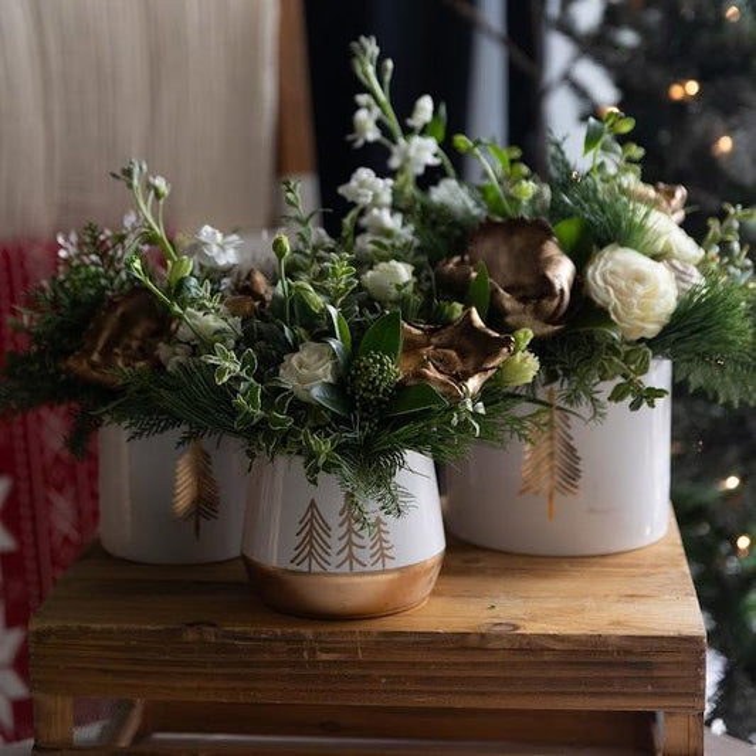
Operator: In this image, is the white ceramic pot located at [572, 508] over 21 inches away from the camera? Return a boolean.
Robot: True
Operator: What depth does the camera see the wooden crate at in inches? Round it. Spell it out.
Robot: Forty-four inches.
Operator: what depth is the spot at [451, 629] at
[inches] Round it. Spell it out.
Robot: Forty-four inches.
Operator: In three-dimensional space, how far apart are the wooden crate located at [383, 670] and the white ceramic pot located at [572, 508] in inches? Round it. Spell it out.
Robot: Eight inches.
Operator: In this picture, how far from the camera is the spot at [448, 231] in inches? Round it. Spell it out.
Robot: Fifty inches.
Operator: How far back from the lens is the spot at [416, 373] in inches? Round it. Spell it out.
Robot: Forty-two inches.
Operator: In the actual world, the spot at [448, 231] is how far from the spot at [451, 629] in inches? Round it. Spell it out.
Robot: Twelve inches.
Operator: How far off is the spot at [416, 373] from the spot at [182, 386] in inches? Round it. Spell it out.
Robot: Six inches.
